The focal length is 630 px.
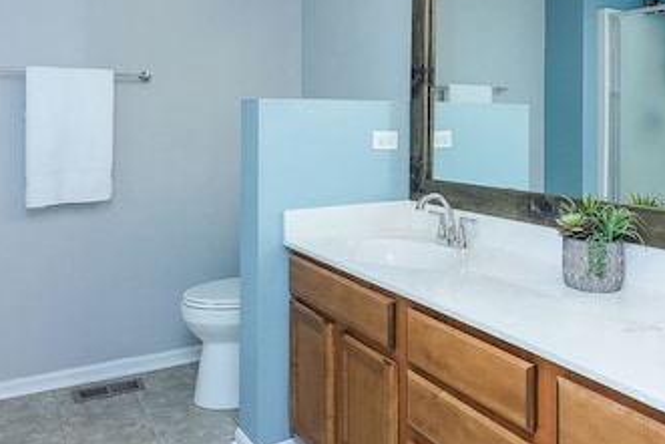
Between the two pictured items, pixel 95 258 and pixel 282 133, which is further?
pixel 95 258

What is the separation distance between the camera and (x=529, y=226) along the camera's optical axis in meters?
1.93

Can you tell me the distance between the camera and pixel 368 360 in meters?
1.81

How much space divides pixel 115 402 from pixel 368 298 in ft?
5.10

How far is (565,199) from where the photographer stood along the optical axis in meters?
1.77

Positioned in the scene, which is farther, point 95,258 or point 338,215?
point 95,258

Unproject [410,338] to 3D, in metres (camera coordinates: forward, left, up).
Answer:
(1.62, -0.20, -0.28)

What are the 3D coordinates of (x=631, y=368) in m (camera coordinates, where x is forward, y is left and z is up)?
(1.08, -0.50, -0.24)

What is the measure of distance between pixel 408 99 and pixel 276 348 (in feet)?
3.44

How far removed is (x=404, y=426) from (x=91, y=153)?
185 centimetres

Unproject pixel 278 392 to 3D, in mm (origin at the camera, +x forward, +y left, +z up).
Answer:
(2319, 189, -590)

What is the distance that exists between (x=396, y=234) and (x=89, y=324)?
1.57 metres

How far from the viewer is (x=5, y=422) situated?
264cm

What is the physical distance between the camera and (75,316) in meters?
2.95

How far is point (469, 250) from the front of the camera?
207cm

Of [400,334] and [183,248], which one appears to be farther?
[183,248]

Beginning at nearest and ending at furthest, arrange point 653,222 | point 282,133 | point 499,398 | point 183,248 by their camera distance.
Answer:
point 499,398 < point 653,222 < point 282,133 < point 183,248

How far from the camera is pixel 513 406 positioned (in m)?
1.29

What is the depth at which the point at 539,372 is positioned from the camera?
123cm

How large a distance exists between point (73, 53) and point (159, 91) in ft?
1.36

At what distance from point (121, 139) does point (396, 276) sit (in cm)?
174

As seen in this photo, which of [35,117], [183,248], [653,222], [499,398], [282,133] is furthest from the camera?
[183,248]

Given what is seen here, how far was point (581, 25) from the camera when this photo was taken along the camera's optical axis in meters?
1.70
